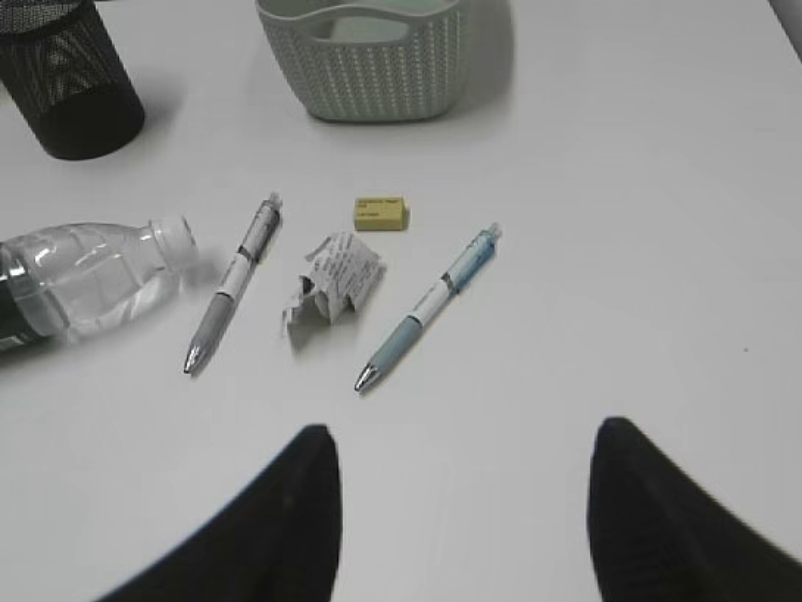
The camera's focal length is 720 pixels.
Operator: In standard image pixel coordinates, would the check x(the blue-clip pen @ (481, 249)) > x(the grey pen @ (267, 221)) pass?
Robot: Yes
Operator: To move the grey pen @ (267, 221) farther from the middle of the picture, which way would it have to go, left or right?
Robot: Left
